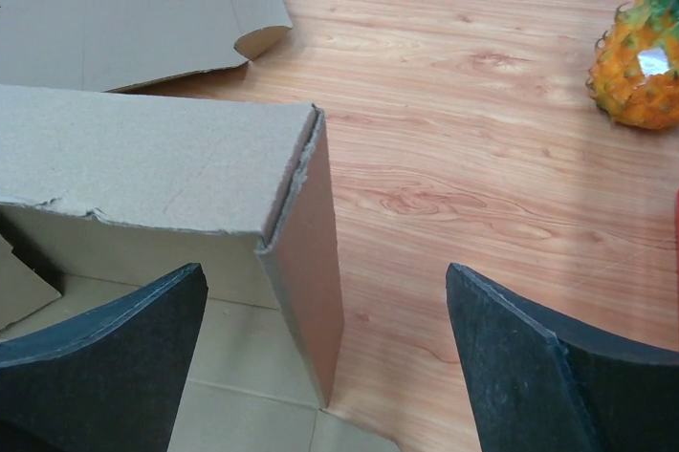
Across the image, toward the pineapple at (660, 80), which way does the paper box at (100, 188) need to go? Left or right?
right
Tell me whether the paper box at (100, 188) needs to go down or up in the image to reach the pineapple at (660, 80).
up
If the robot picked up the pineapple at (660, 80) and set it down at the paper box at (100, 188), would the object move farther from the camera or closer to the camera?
closer
